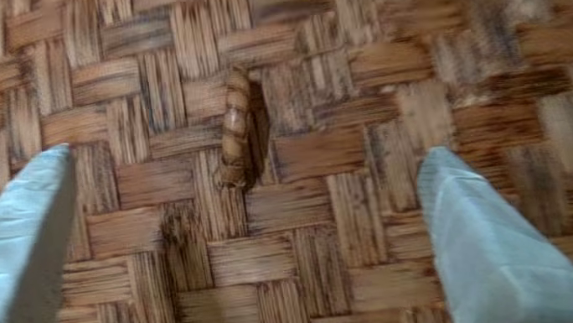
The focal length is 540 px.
Q: Locate the small loop handle and estimate the distance from the camera (cm).
A: <237, 127>, 15.8 centimeters
Q: how far apart the spot at <369, 11> and the spot at <265, 62>
A: 3.6 centimeters
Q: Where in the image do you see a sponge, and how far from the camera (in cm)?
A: Not visible
